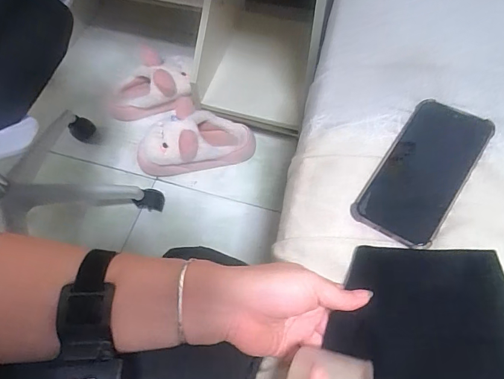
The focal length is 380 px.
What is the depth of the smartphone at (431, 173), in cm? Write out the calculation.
Edges: (459, 109), (387, 236)
Physical size parallel to the image plane: about 14.5 cm
Size in the image = sqrt((459 - 387)^2 + (236 - 109)^2) = 146 px
Distance from the camera = focal length * physical size / size in the image = 380 * 14.5 / 146 = 37.7 cm
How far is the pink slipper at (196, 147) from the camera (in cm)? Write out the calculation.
Edges: (137, 155), (254, 134)
Physical size parallel to the image plane: about 28.0 cm
Size in the image = sqrt((254 - 137)^2 + (155 - 134)^2) = 119 px
Distance from the camera = focal length * physical size / size in the image = 380 * 28.0 / 119 = 89.4 cm
